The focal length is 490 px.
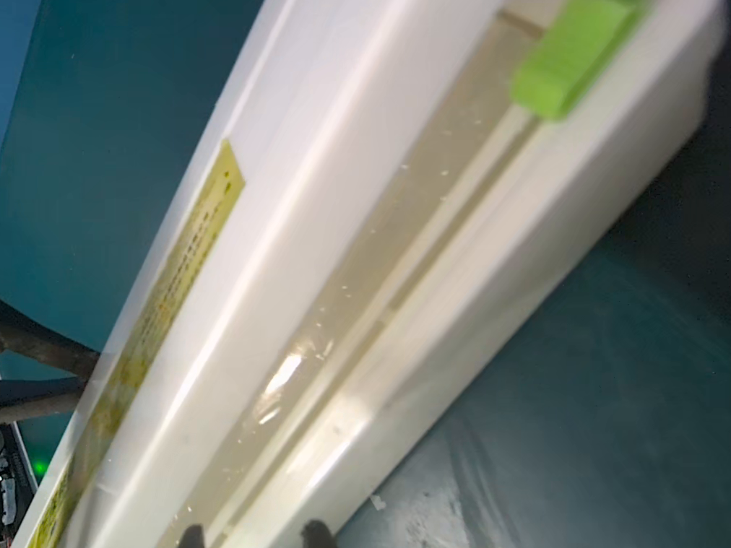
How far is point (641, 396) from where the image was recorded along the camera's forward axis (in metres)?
0.167

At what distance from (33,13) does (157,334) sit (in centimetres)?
51.2

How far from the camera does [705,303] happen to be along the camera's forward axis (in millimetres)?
162

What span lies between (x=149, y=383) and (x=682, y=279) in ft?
0.492

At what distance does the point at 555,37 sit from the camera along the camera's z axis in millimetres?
90

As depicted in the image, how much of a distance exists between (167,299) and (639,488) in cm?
14.6

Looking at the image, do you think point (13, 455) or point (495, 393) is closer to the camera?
point (495, 393)

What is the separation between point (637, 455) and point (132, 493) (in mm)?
145

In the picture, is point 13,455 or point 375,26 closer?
point 375,26

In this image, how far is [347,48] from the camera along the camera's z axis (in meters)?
0.066

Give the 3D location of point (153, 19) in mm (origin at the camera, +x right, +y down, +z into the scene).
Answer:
(-144, -162, 310)

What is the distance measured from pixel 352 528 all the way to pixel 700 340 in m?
0.134

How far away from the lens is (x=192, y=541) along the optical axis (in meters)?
0.077

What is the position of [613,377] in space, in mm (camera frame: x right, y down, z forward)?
(72, 30, 171)

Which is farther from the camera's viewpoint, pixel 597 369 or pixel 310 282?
pixel 597 369

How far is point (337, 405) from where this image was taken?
14.4 centimetres

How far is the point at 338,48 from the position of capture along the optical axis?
6.8cm

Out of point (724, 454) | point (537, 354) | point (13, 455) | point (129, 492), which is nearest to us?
point (129, 492)

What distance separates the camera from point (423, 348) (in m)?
0.133

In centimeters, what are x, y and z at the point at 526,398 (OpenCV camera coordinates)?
(5.1, 3.9, 18.1)

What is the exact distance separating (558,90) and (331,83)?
1.75 inches

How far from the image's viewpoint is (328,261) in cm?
7.8

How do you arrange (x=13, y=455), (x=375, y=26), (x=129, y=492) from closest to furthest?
(x=375, y=26), (x=129, y=492), (x=13, y=455)
